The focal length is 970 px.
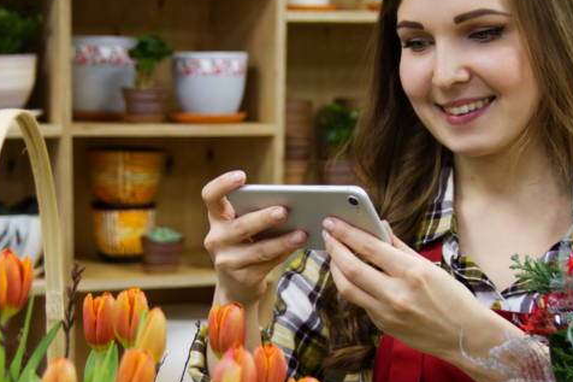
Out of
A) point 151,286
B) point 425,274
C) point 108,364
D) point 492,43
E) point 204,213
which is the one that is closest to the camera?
point 108,364

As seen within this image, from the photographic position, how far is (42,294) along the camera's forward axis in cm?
216

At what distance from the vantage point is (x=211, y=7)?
2529 millimetres

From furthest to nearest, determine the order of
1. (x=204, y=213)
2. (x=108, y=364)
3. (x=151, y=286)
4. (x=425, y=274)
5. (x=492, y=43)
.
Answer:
(x=204, y=213) > (x=151, y=286) > (x=492, y=43) > (x=425, y=274) > (x=108, y=364)

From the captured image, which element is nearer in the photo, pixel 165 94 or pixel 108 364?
pixel 108 364

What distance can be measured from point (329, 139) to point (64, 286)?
66.9 inches

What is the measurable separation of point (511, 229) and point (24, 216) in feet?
3.76

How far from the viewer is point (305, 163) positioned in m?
2.41

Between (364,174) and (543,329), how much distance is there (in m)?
0.84

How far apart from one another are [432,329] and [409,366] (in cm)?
26

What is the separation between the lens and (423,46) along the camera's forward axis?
4.27ft

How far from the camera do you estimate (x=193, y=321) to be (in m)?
2.30

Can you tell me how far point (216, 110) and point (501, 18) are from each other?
3.57 ft

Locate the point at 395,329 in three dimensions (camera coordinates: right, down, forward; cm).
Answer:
(12, 15, 104)

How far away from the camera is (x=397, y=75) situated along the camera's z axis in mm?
1471

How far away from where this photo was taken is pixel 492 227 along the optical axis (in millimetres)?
1377

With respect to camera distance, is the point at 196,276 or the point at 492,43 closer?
the point at 492,43

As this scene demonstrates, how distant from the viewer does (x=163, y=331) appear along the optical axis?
0.65 meters

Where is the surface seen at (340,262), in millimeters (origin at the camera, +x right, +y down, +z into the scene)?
(58, 77, 1053)

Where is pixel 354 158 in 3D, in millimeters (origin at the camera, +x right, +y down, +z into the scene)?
(106, -51, 1526)

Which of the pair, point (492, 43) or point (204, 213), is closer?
point (492, 43)

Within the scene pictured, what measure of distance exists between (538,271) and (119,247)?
1.66 m

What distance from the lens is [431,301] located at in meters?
0.99
